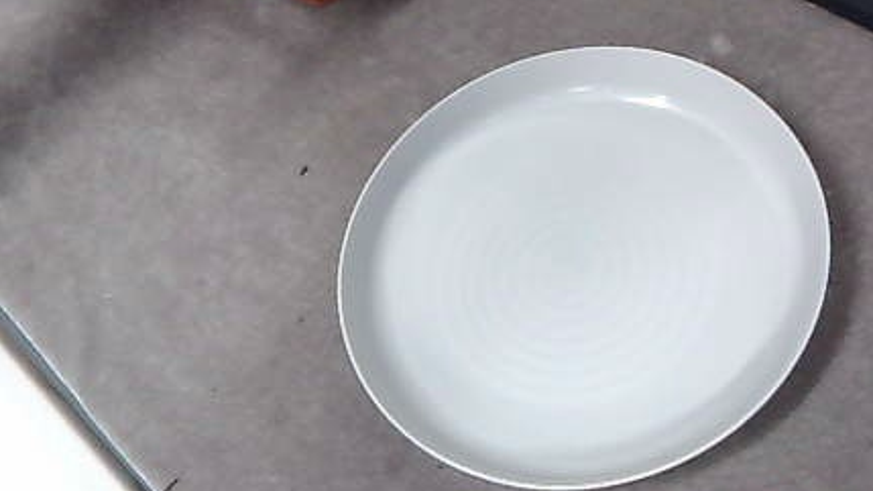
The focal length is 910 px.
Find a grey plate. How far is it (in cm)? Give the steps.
Pixel: (585, 267)
Opposite edges: (350, 362), (817, 175)
Span in pixels = √((817 − 350)² + (362 − 175)²) = 503 px
Physical span ≈ 18.6 cm
Distance from the camera = focal length × physical span ÷ span in pixels = 910 × 18.6 ÷ 503 = 33.7 cm
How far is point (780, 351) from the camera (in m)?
0.32
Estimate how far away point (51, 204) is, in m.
0.49
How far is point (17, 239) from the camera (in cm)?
49.0
